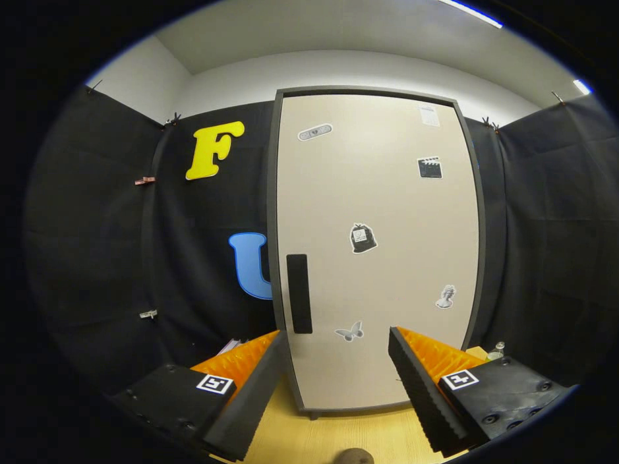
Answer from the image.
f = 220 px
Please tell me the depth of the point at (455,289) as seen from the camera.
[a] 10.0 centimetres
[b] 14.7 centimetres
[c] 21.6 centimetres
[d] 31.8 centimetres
d

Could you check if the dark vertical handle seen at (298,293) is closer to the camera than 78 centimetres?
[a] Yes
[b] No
a

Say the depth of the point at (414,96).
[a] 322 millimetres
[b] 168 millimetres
a

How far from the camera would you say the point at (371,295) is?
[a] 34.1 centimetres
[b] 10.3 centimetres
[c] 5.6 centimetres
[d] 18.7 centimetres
a

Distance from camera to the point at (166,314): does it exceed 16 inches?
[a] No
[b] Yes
b

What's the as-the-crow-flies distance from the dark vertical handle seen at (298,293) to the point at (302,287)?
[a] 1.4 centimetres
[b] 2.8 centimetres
a

